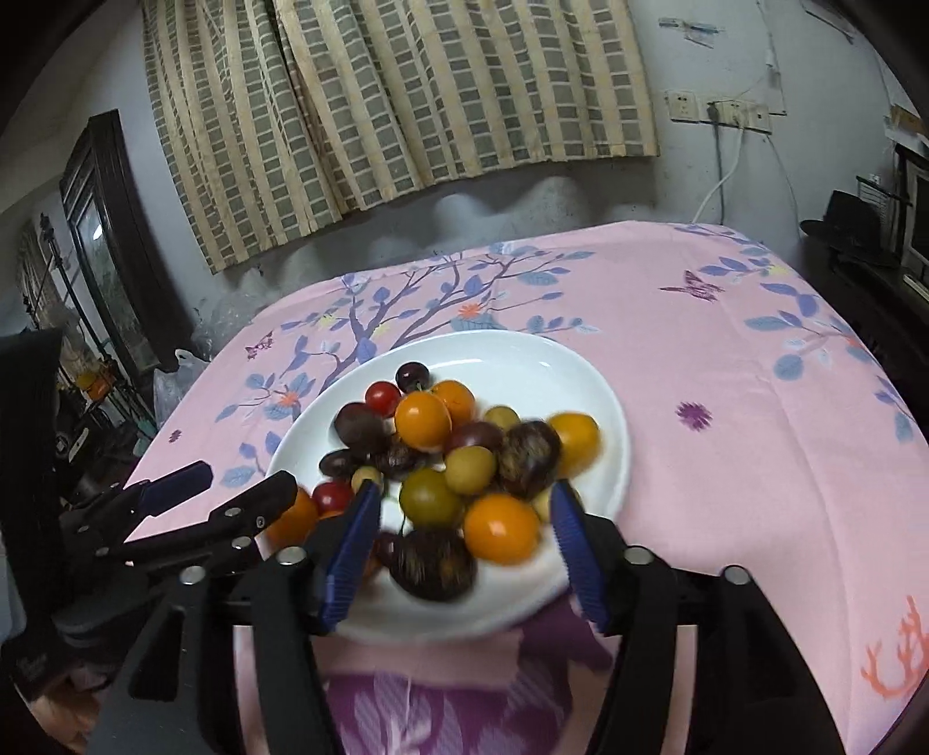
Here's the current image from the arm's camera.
Q: Would the small orange fruit located at (501, 528) need a longer hook than the dark round fruit located at (411, 378) to pull it in to the camera?
A: No.
Q: Relative to the dark round fruit located at (411, 378), does the small orange fruit located at (501, 528) belong to the foreground or the background of the shot?
A: The foreground.
